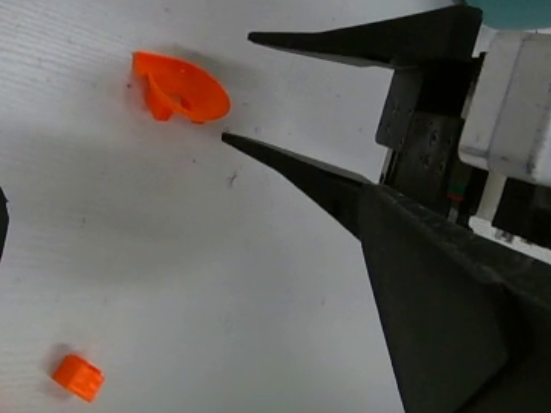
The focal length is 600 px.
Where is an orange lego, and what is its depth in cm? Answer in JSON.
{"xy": [78, 375], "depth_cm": 27.3}
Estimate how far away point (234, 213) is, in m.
0.35
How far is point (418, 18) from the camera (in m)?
0.24
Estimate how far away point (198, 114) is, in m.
0.31
